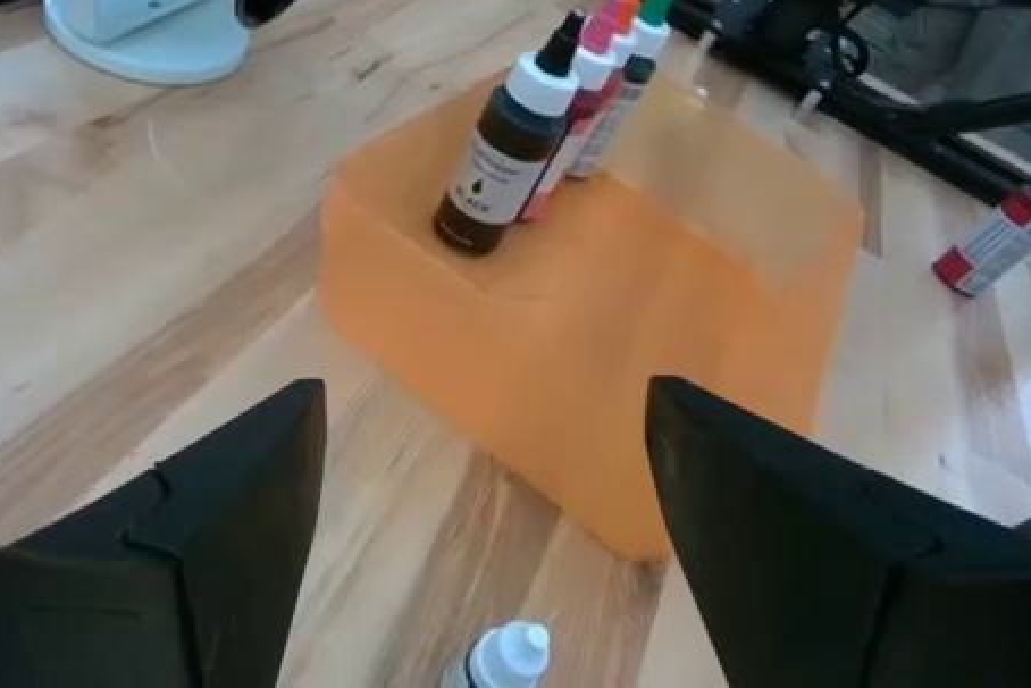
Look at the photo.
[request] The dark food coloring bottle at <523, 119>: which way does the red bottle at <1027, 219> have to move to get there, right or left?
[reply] left
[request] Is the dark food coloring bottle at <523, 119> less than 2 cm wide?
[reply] No.
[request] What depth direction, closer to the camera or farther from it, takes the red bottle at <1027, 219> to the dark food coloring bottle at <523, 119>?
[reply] closer
